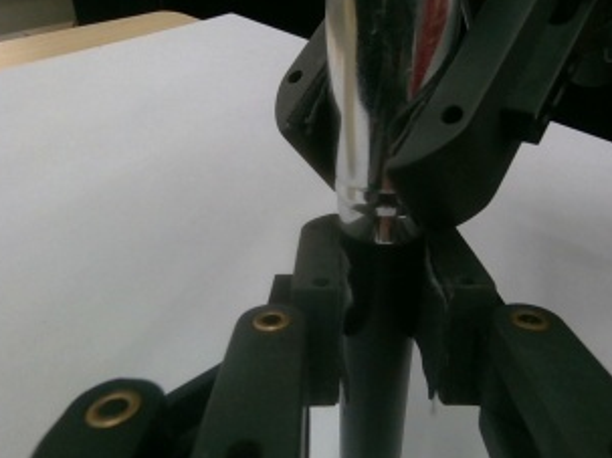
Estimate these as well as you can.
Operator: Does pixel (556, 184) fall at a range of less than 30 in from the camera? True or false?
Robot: True
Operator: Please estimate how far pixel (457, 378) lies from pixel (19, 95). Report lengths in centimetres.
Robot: Around 36.4 cm.
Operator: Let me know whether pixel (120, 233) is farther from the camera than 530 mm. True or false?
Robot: False
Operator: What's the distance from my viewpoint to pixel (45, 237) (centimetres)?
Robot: Somewhere near 22.7 cm.
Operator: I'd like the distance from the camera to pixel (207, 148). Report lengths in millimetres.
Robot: 311 mm or so.
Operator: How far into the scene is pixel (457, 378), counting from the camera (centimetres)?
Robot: Its depth is about 7.5 cm.
